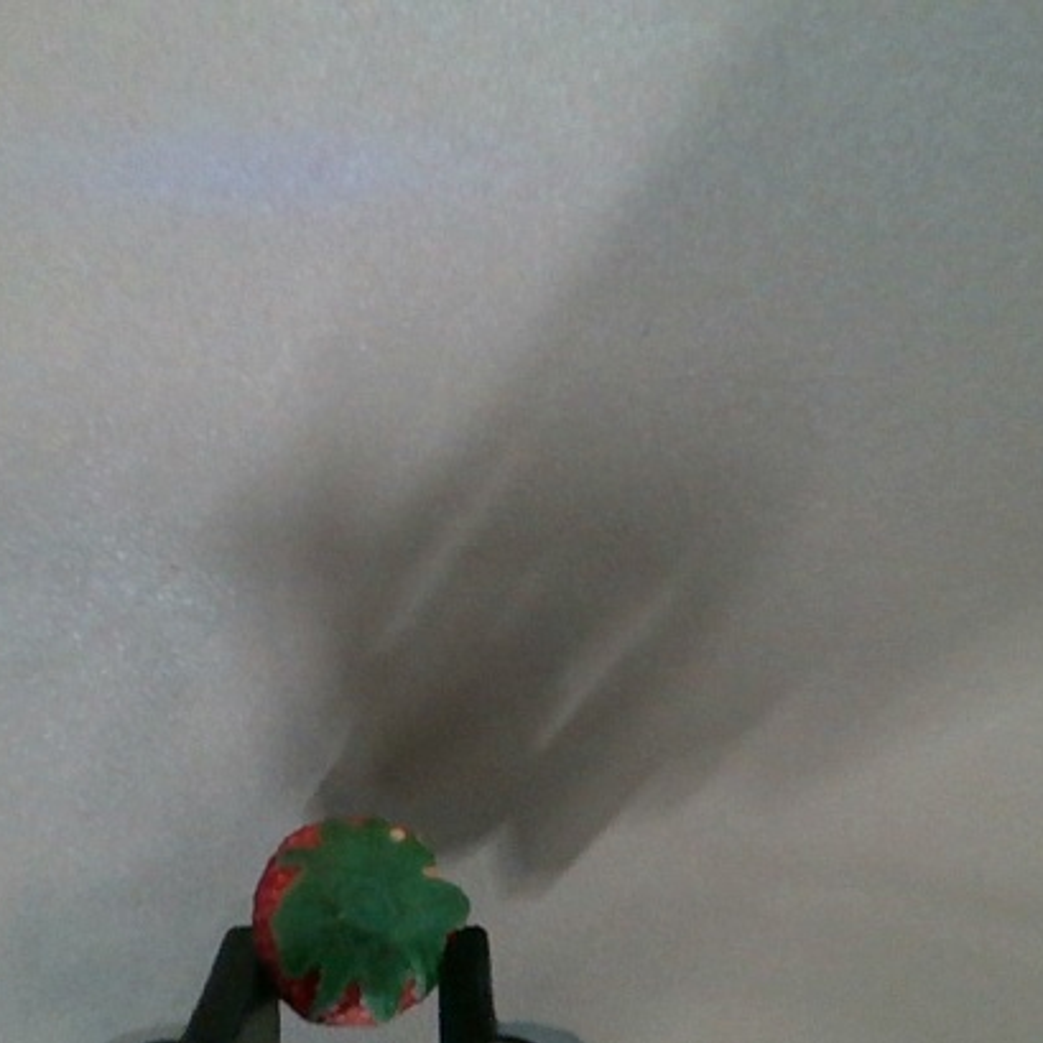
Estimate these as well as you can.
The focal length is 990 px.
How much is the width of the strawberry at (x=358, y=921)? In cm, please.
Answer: 3.1
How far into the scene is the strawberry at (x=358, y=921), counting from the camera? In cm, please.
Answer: 13.8
